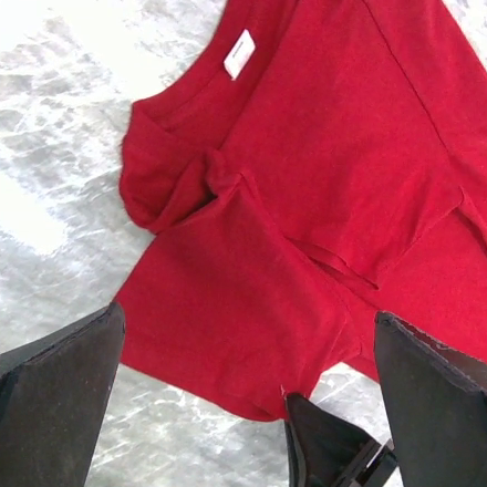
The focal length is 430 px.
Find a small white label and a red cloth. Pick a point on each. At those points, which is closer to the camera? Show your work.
Small white label: at (242, 49), depth ~ 28.6 cm
Red cloth: at (334, 186), depth ~ 34.0 cm
Comparison: 28.6 < 34.0
Closer: small white label
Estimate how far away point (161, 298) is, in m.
0.327
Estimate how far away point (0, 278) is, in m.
0.288
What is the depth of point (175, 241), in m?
0.313
